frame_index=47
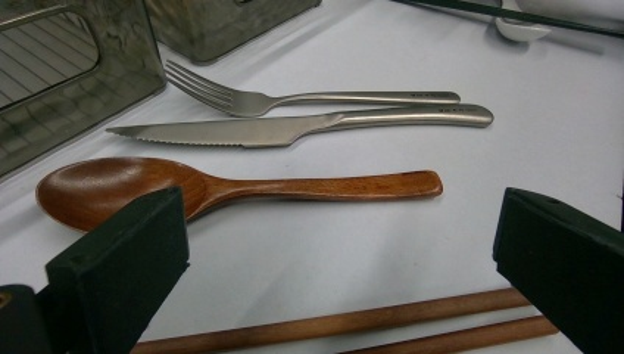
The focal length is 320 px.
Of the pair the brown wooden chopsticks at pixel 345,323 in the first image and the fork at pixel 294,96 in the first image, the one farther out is the fork.
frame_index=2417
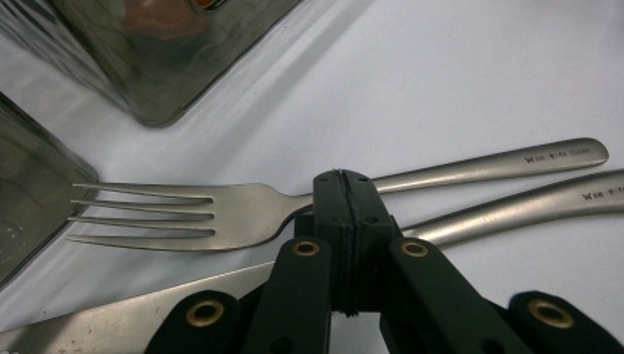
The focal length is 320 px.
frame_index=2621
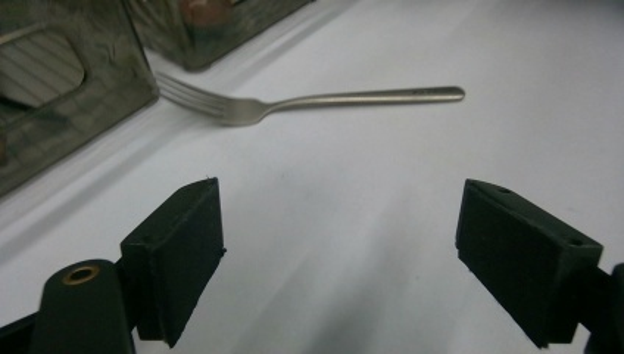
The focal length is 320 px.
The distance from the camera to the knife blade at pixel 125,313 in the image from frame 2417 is 94 millimeters.
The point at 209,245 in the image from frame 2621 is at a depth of 85 millimeters.
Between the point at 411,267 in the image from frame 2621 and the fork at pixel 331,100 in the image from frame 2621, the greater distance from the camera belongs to the fork at pixel 331,100 in the image from frame 2621.
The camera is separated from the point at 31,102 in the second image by 132 millimeters.
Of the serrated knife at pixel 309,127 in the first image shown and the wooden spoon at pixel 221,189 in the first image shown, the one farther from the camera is the serrated knife.
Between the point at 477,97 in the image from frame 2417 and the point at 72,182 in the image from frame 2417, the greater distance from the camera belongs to the point at 477,97 in the image from frame 2417.
